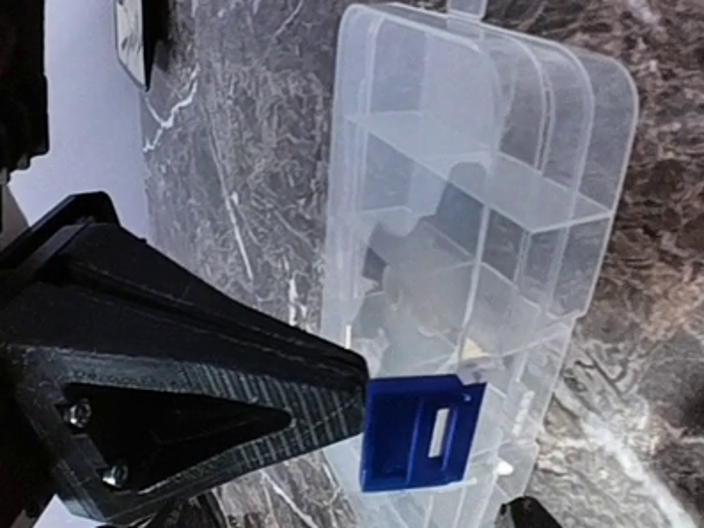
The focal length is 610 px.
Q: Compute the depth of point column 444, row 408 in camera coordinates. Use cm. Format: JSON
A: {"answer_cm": 10}
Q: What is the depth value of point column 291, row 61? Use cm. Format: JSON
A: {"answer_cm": 21}
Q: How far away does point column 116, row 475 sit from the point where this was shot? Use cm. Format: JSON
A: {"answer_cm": 13}
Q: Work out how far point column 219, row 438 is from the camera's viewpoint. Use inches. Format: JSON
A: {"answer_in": 5}
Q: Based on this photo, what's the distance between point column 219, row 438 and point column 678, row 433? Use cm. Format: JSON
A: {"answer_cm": 10}
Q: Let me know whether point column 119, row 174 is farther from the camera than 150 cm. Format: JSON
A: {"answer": false}
